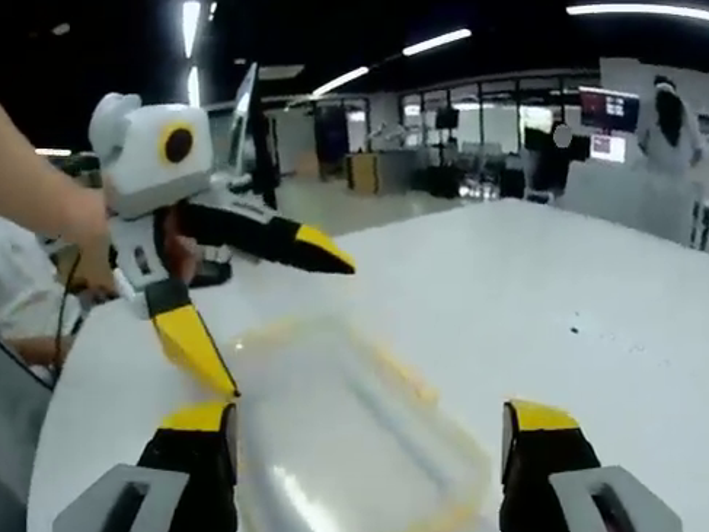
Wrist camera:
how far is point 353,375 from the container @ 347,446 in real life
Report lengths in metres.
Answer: about 0.08 metres
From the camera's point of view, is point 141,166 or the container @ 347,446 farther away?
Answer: the container @ 347,446
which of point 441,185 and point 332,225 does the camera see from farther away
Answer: point 441,185
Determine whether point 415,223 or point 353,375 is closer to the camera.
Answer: point 353,375
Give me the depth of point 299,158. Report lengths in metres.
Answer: about 5.15 metres
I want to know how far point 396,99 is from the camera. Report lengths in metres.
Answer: about 5.13 metres
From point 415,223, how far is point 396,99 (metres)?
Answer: about 5.36 metres
